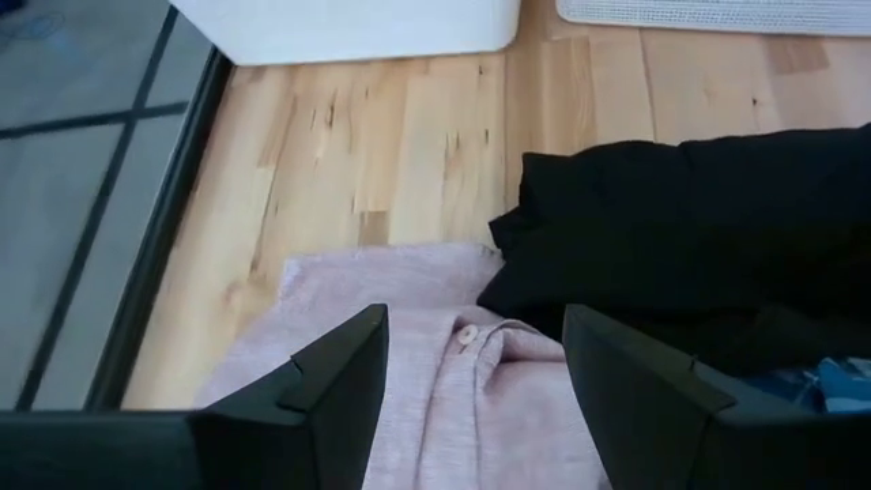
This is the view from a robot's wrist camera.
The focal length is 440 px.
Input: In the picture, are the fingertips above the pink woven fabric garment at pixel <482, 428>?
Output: Yes.
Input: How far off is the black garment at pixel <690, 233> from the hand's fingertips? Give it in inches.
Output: About 7.5 inches from the black garment at pixel <690, 233>.
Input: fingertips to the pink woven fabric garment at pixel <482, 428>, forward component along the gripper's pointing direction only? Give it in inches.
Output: 3.3 inches in the pointing direction.
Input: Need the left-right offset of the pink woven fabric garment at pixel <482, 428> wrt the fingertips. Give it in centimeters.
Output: Something like 1.1 centimeters to the right.
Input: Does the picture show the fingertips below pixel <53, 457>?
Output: No.
